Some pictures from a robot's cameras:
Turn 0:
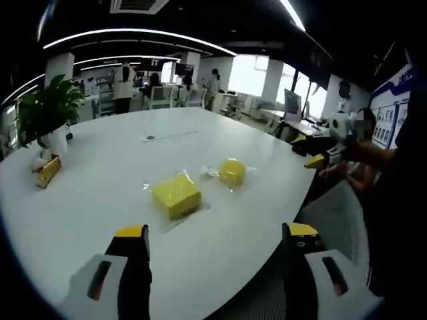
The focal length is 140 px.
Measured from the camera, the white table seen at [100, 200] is 242 mm away.
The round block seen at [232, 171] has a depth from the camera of 380 mm.
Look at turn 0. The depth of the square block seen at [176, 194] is 270 mm.
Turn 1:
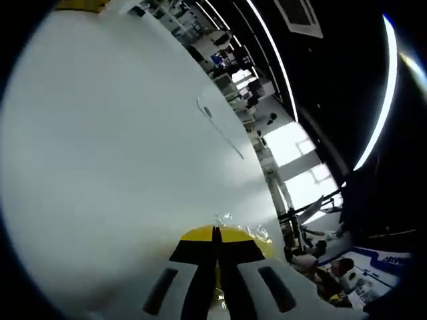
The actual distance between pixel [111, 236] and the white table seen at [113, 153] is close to 68 mm.
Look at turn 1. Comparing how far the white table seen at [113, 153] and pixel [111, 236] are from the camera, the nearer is pixel [111, 236].
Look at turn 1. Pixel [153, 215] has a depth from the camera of 112 mm.
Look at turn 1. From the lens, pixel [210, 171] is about 255 mm away.
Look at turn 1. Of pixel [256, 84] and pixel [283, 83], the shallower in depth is pixel [256, 84].
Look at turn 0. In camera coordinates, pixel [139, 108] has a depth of 2608 mm.
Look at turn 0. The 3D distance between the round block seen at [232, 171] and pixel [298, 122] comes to 978 mm.
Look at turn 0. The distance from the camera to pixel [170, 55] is 5461 mm.
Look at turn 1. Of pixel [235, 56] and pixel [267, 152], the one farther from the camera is pixel [267, 152].
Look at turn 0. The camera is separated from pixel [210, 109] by 3889 mm.
